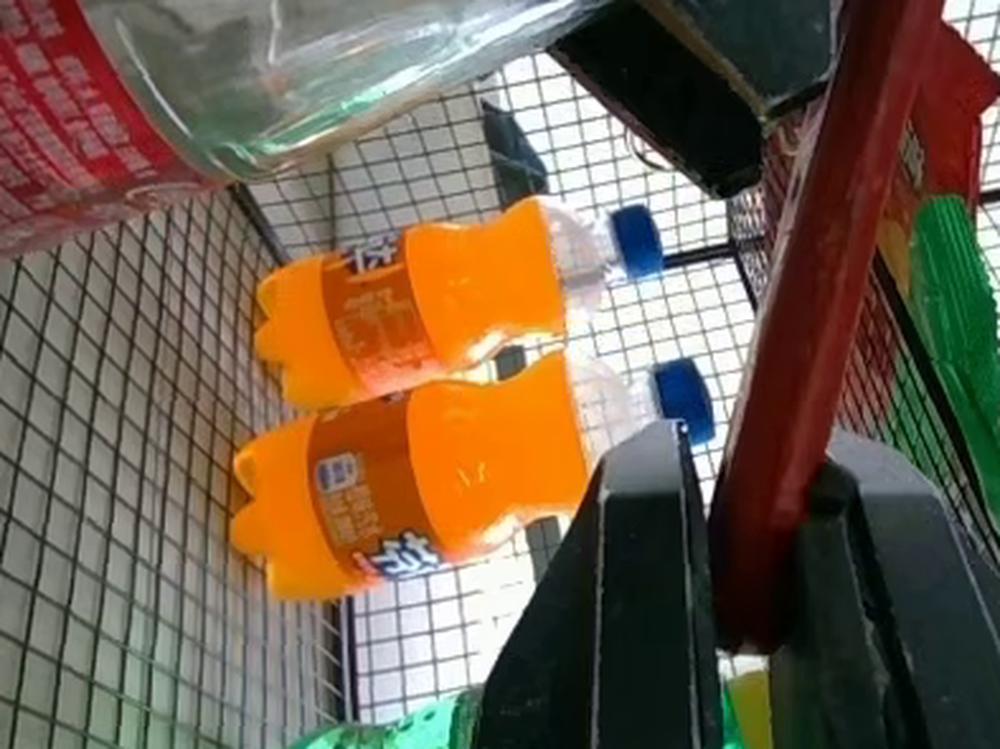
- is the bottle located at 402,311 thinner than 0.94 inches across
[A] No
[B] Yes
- [A] No
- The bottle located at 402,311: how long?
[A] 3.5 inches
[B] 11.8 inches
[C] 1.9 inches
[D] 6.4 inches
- [D] 6.4 inches
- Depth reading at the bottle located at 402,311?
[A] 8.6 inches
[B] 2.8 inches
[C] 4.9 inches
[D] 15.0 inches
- [D] 15.0 inches
